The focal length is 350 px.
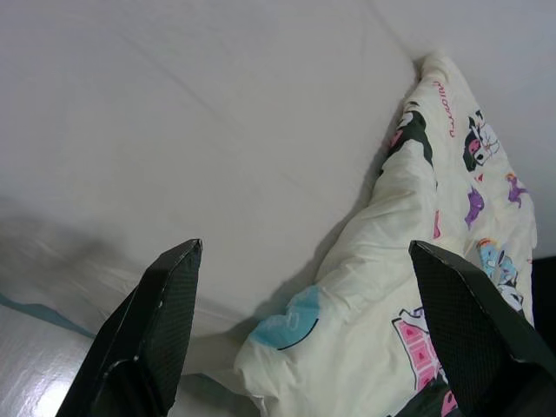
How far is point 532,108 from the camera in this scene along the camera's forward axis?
87.2 centimetres

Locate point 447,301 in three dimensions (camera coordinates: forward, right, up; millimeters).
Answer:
(88, 44, -27)

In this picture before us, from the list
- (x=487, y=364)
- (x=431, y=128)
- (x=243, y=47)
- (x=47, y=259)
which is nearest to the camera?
(x=487, y=364)

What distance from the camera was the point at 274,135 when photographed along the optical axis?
1.382 ft

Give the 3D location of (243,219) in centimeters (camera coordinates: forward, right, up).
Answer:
(35.7, -4.0, -2.1)

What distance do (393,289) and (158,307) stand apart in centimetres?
37.4

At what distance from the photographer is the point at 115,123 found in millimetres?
301

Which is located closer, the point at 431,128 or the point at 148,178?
the point at 148,178

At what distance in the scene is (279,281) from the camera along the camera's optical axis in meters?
0.36

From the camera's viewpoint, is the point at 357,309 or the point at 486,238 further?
the point at 486,238

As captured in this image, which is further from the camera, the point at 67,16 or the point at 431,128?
the point at 431,128

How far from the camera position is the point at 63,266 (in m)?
0.29

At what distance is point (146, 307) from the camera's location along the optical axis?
2.92 inches

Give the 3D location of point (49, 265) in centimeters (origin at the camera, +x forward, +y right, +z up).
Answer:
(29.5, -20.8, -5.9)

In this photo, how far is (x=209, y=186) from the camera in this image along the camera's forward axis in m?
0.34

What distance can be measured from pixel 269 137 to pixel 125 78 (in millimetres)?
171

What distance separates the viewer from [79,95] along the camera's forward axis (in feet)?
0.95

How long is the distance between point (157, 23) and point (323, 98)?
0.25 meters

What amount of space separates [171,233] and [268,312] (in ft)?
0.41

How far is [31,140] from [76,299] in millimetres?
183

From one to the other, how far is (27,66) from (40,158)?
0.08 m

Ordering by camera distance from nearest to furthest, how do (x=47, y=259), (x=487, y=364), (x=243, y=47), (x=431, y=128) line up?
1. (x=487, y=364)
2. (x=47, y=259)
3. (x=243, y=47)
4. (x=431, y=128)

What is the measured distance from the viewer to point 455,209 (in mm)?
641
